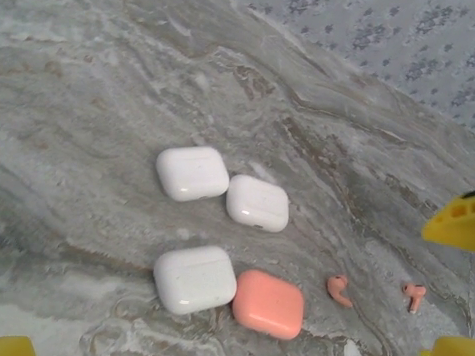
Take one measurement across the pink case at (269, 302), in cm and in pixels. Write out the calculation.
Physical size ~ 4.4 cm
Opposite edges: (259, 331), (278, 278)
Apparent size = sqrt((278 - 259)**2 + (331 - 278)**2) = 56 px
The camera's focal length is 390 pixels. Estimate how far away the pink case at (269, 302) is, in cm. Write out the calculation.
Distance from the camera = focal length * physical size / apparent size = 390 * 4.4 / 56 = 30.6 cm
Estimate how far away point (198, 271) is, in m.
0.273
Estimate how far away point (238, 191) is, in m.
0.328
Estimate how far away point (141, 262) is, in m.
0.278
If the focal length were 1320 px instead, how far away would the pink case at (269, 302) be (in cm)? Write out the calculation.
Distance from the camera = focal length * physical size / apparent size = 1320 * 4.4 / 56 = 103.7 cm
